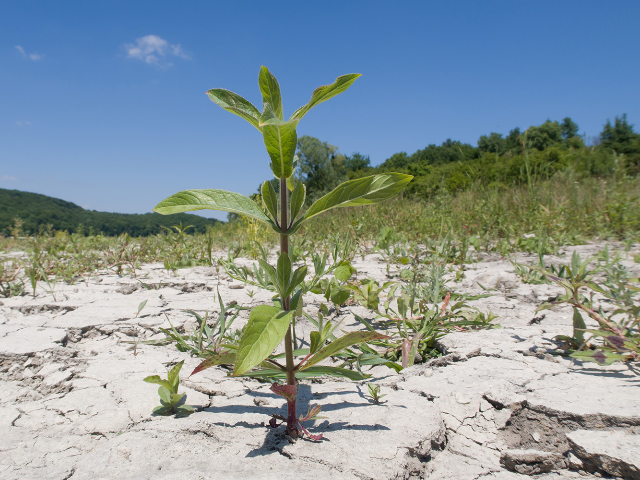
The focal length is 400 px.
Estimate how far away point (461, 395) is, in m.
0.333
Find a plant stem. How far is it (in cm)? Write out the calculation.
Pixel: (286, 307)
Edge pixels: (282, 176), (293, 438)
Apparent span = √((293 - 282)² + (438 - 176)²) = 262 px
True span ≈ 18.1 cm
Distance from the camera = focal length × true span / apparent span = 400 × 18.1 / 262 = 27.6 cm
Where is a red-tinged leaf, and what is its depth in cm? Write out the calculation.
Pixel: (342, 345)
Edge pixels: (298, 368), (385, 335)
Apparent span = √((385 - 298)² + (368 - 335)²) = 93 px
True span ≈ 6.3 cm
Distance from the camera = focal length × true span / apparent span = 400 × 6.3 / 93 = 27.1 cm
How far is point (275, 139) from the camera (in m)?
0.251
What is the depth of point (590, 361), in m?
0.366
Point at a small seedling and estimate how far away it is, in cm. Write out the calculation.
Pixel: (284, 225)
Edge pixels: (274, 77), (287, 433)
Apparent span = √((287 - 274)² + (433 - 77)²) = 356 px
True span ≈ 23.1 cm
Distance from the camera = focal length × true span / apparent span = 400 × 23.1 / 356 = 26.0 cm
